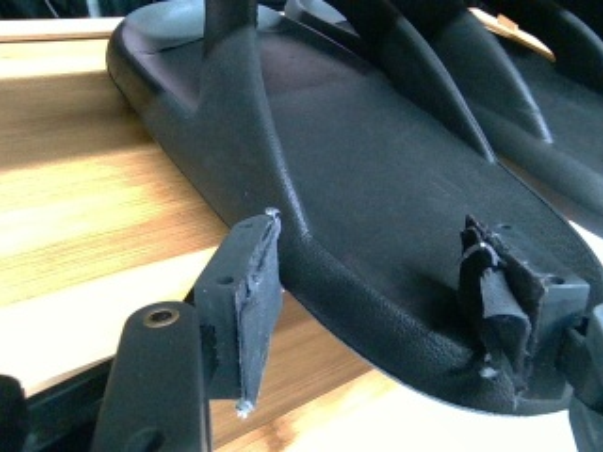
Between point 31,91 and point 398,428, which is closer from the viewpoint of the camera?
point 31,91

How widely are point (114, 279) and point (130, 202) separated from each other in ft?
0.122

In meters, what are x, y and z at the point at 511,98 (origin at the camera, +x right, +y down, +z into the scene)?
(0.092, -0.056, 0.171)

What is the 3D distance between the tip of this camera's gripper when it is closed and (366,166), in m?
0.034

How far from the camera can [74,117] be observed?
19.0 centimetres

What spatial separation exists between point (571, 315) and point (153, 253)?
0.118 meters

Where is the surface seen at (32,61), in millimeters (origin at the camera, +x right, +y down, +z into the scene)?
(-137, -85, 222)

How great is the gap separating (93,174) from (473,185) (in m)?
0.142

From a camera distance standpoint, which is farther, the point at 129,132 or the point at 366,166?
the point at 129,132

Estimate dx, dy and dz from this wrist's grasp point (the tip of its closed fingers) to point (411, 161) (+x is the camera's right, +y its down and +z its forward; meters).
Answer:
(0.020, -0.031, 0.031)

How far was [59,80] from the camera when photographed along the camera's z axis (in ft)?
0.695

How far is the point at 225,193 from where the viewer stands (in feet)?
0.402

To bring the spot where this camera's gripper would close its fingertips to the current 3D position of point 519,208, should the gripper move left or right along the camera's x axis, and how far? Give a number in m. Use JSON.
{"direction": "right", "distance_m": 0.053}

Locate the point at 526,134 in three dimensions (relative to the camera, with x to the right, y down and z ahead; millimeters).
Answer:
(96, -39, 166)

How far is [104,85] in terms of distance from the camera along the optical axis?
0.695 ft

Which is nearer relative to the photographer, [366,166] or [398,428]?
[366,166]

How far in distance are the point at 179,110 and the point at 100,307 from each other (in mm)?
77

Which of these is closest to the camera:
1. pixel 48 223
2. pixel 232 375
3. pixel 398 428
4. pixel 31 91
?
pixel 232 375

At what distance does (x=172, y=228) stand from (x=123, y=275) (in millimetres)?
25

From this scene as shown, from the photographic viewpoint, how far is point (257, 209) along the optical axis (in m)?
0.104

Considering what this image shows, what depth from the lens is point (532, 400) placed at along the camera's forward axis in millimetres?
74

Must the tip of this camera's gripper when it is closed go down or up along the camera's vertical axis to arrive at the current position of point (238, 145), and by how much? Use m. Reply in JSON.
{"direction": "up", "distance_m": 0.029}

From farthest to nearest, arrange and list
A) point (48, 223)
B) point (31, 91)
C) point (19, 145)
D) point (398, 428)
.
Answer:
point (398, 428) > point (31, 91) > point (19, 145) > point (48, 223)

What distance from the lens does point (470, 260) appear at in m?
0.085

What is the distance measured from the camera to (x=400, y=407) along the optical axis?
0.961ft

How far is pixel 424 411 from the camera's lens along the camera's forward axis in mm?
293
